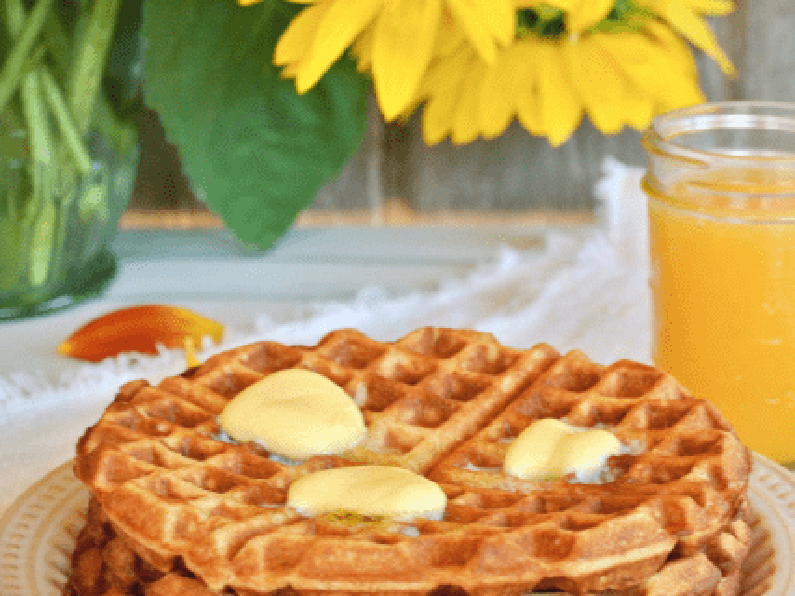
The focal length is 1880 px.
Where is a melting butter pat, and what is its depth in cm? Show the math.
Position in the image: (367, 492)
Endpoints: (289, 490), (445, 496)
Apparent size = √((445 − 289)² + (496 − 490)²) = 156 px
Physical size ≈ 3.9 cm
Distance = focal length × physical size ÷ apparent size = 1880 × 3.9 ÷ 156 = 47.0 cm
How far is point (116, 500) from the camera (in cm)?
46.2
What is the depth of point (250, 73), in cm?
69.4
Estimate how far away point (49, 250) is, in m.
0.69
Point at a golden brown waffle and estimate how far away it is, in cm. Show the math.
Position in the image: (412, 580)
Endpoints: (82, 535), (747, 524)
Apparent size = √((747 − 82)² + (535 − 524)²) = 665 px
Physical size ≈ 16.1 cm
Distance = focal length × physical size ÷ apparent size = 1880 × 16.1 ÷ 665 = 45.5 cm
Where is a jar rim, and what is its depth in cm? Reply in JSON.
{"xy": [758, 121], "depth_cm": 61.0}
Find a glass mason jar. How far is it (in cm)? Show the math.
Position in the image: (762, 267)
Endpoints: (747, 103), (788, 464)
Apparent size = √((788 − 747)² + (464 − 103)²) = 363 px
Physical size ≈ 11.2 cm
Distance = focal length × physical size ÷ apparent size = 1880 × 11.2 ÷ 363 = 58.0 cm
